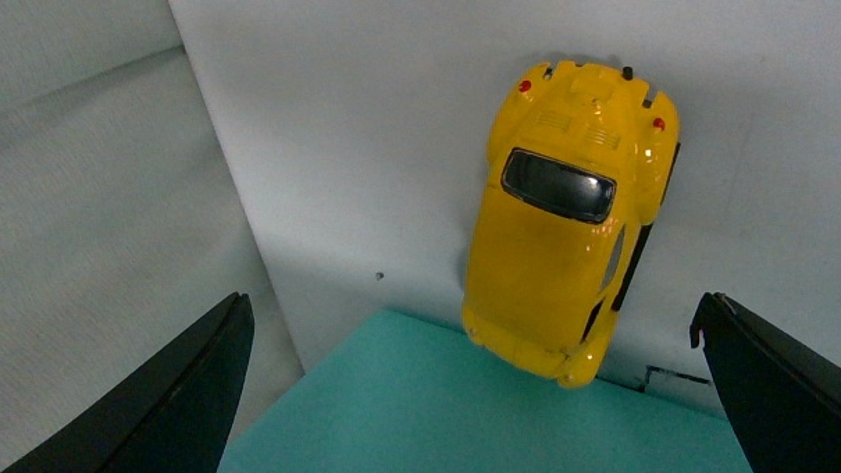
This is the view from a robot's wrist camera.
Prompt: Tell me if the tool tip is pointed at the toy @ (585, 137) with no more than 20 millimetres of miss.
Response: No.

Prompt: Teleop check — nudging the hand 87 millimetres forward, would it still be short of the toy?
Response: No.

